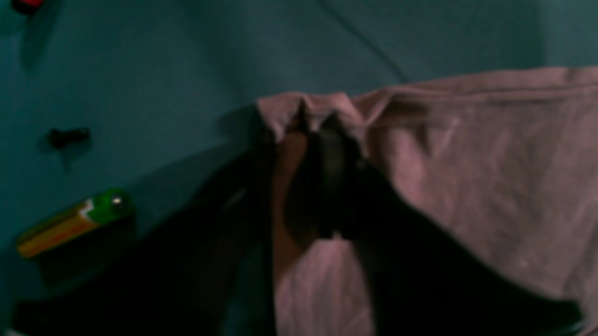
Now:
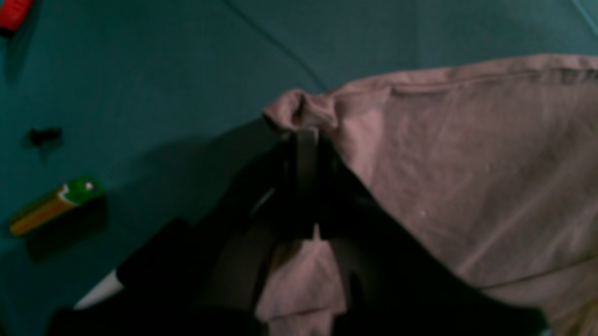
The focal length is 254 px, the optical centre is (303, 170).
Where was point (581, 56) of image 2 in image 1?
out of view
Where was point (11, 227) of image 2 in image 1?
[19, 248]
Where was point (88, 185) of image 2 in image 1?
[117, 200]
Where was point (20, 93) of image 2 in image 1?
[43, 86]
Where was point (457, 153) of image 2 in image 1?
[571, 181]
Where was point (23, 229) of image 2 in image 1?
[36, 251]
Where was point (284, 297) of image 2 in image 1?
out of view
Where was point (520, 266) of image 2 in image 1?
out of view
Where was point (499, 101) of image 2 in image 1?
out of view
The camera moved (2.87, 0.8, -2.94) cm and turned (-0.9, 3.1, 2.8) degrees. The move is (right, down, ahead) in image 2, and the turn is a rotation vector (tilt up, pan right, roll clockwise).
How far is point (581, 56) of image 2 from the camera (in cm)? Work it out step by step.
In image 1: out of view, so can't triangulate
Depth by eye ~ 15.9 cm
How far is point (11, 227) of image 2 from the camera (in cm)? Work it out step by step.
In image 1: (19, 248)
Lens distortion: too large to triangulate
Depth by eye ~ 13.3 cm
